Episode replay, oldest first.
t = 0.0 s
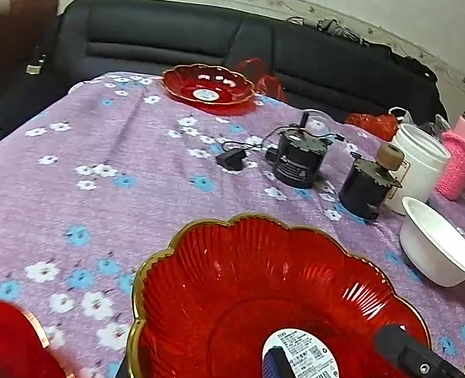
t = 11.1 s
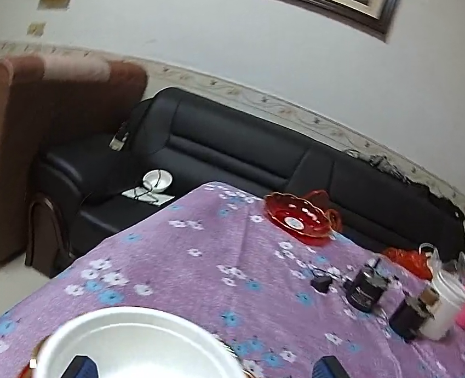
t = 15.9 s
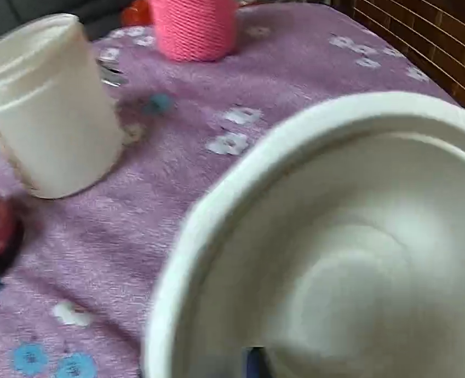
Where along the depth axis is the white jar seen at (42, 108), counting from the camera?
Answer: 164 millimeters.
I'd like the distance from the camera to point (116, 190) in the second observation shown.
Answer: 1390 millimeters.
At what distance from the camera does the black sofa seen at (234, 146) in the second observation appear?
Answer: 1620 millimeters.
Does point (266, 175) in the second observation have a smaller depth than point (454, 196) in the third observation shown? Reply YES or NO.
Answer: NO.
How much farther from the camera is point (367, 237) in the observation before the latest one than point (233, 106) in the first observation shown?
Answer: 953 millimeters.
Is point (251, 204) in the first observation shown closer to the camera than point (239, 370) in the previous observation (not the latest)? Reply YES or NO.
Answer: NO.
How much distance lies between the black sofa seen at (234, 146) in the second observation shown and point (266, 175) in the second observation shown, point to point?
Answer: 205 millimeters.
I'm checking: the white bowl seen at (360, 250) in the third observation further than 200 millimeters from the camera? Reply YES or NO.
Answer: NO.
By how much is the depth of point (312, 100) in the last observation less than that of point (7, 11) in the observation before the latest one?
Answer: 1713 millimeters.
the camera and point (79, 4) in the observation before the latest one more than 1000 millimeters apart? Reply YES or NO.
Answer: YES.
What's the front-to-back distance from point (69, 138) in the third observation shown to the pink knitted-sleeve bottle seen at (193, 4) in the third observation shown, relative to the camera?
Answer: 79 millimeters.
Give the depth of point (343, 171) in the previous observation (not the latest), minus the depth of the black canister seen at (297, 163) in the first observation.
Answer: 1175 millimeters.
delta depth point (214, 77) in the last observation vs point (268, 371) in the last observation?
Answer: 204 millimeters.
